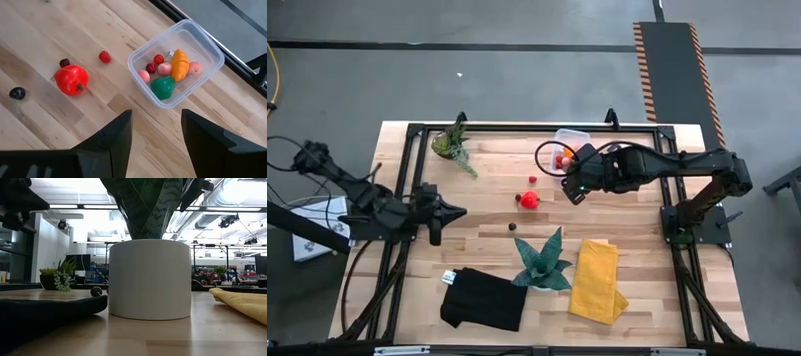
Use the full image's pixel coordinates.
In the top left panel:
What's the distance between the gripper's fingertips and the dark red berry at (x=64, y=62)? Measure in inches. Just the number.
11.5
Report fingertip-to-small red berry at (x=105, y=57) range. Measure in inches. Just the number.
10.7
Looking at the fingertips, which is closer: the dark blue berry at (x=17, y=93) or the red tomato at (x=71, y=81)?
red tomato
